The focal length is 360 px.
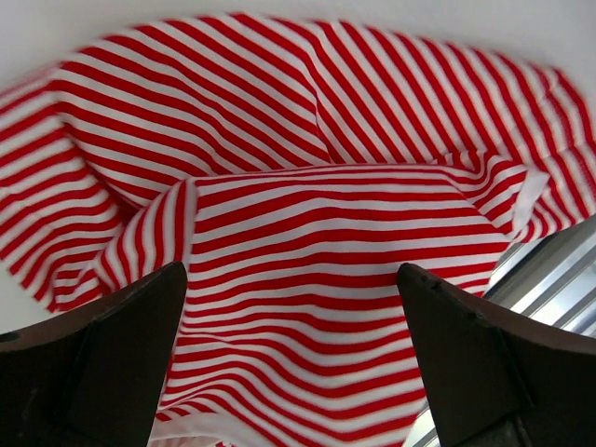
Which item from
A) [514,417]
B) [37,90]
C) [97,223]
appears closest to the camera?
[514,417]

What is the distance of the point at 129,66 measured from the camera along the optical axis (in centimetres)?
16.9

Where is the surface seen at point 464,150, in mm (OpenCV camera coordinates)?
(98, -45, 214)

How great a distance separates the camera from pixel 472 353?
90 millimetres

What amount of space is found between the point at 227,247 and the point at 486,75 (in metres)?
0.17

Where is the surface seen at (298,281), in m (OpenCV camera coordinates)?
(0.000, 0.026, 0.170)

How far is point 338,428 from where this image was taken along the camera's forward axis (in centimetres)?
18.0

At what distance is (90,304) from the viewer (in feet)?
0.32

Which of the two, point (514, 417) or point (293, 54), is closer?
point (514, 417)

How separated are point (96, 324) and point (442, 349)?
0.09 meters

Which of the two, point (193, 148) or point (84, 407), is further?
point (193, 148)

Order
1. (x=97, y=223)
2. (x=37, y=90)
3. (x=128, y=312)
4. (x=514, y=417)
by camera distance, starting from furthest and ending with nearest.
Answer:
(x=97, y=223) > (x=37, y=90) > (x=128, y=312) > (x=514, y=417)

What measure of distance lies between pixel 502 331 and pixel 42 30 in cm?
23.8

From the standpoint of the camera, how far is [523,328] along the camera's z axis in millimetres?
83

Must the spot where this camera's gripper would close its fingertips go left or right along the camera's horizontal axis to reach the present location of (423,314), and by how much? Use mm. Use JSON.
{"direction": "right", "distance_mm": 44}

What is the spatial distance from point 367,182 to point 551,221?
13.3 cm

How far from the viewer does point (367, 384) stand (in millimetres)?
174

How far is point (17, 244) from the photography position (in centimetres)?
20.1

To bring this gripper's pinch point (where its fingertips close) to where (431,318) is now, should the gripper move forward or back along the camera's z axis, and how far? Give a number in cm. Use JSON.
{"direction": "back", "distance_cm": 3.3}

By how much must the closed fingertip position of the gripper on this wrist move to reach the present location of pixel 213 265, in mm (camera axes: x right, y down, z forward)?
(-37, -1, 16)

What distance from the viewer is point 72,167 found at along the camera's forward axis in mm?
174

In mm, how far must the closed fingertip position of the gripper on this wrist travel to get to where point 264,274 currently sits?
24

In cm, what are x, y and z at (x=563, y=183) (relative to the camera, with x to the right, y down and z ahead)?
(16.1, -2.6, 21.9)

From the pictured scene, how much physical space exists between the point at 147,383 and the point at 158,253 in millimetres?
71

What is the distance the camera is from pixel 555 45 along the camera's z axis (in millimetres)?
208

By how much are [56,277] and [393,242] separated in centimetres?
19.4

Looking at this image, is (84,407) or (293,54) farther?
(293,54)
